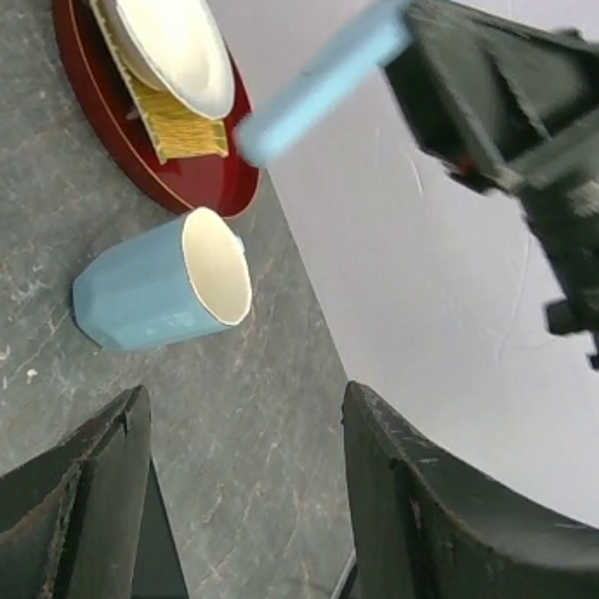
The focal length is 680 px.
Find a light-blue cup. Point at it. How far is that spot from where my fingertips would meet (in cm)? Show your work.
Where the fingertips would meet: at (245, 395), depth ≈ 14.9 cm
Light-blue cup: at (167, 285), depth ≈ 43.3 cm
Forward = object depth − fingertip depth = 43.3 − 14.9 = 28.4 cm
Right of the fingertips ≈ -5.2 cm
Down from the fingertips ≈ -3.4 cm
Total distance = √(forward² + right² + down²) = √(28.4² + (-5.2)² + (-3.4)²) = 29.1 cm
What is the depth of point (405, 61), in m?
0.354
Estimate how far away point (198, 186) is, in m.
0.686
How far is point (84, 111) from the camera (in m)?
0.565
